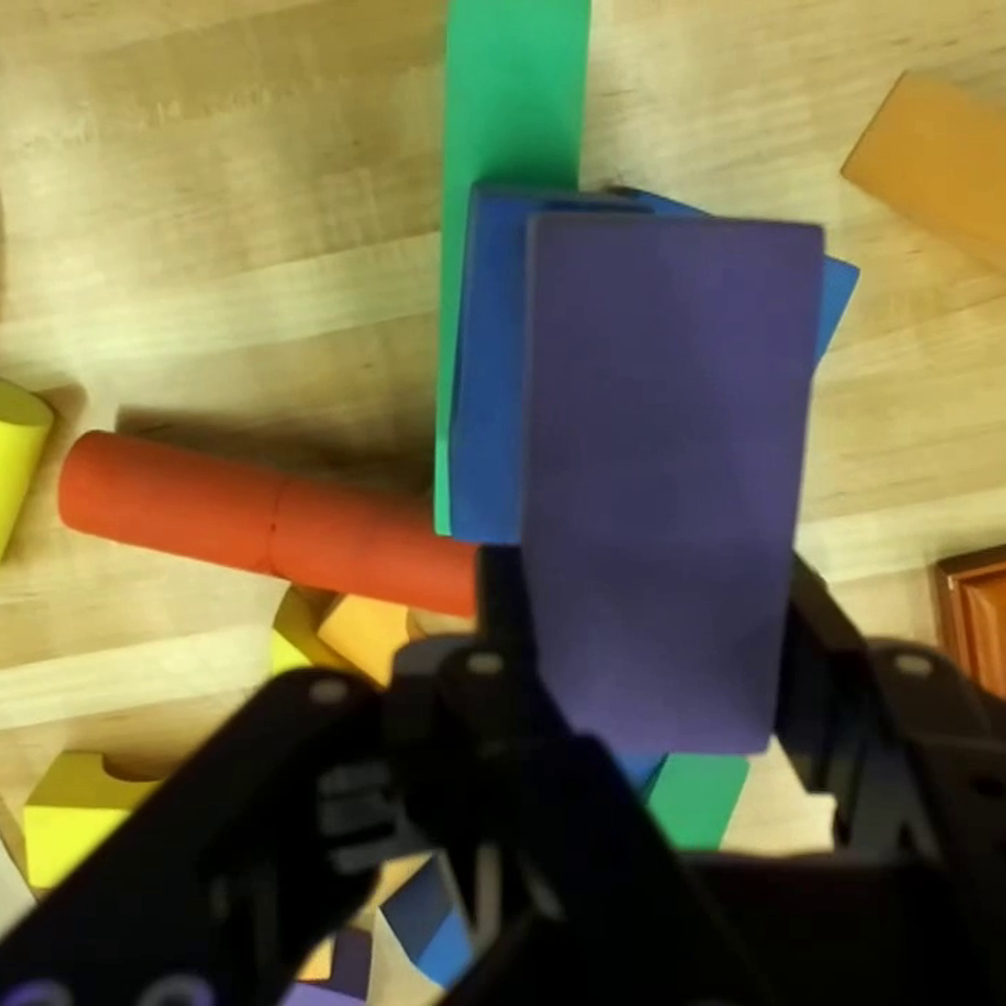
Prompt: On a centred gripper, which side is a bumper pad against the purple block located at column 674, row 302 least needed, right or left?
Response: Left

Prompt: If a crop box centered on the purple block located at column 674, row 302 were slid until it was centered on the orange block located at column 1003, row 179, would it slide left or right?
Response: Right

